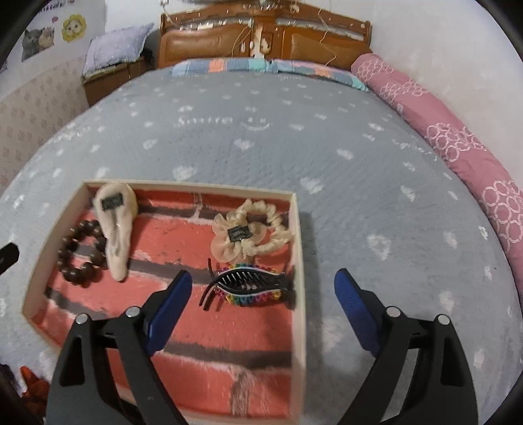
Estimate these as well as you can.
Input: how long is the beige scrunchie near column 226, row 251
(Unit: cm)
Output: About 8.7 cm.
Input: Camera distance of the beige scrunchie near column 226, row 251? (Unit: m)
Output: About 0.200 m.
